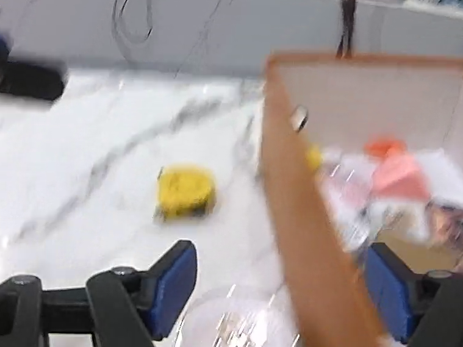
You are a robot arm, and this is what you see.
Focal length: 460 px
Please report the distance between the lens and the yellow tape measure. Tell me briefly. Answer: Seen from the camera, the yellow tape measure lies at a depth of 372 mm.
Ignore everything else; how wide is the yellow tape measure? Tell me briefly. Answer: The real width of the yellow tape measure is roughly 50 mm.
